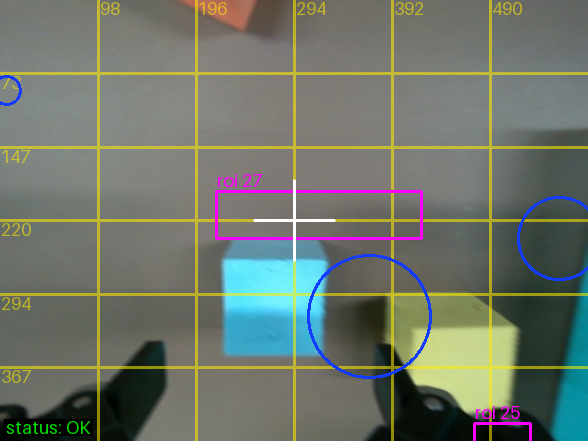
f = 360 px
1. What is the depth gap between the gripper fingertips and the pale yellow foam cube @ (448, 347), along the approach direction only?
49 mm
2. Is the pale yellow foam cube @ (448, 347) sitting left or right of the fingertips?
Right
